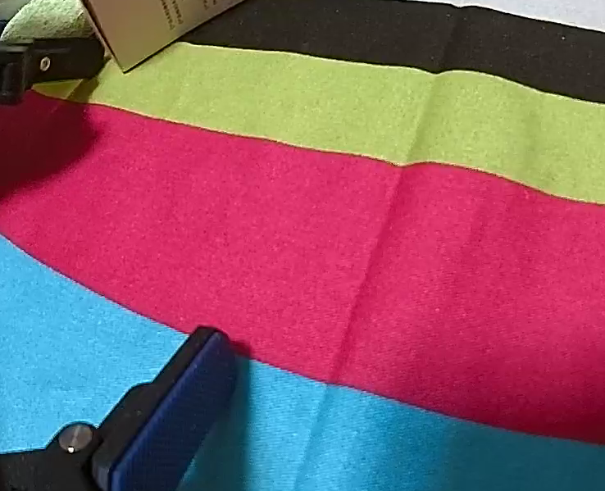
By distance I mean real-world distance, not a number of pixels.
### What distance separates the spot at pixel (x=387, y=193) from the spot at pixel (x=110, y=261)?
~9.1 cm

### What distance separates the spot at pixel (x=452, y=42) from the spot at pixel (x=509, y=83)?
~3.3 cm

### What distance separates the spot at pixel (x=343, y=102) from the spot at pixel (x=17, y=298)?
~13.6 cm

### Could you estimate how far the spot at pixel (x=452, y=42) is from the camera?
~18.0 cm

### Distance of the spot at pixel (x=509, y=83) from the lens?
~16.1 cm

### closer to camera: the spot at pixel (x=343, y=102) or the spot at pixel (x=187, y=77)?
The spot at pixel (x=343, y=102)

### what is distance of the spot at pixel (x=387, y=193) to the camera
~14.7 cm

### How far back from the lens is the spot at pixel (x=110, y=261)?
~15.6 cm

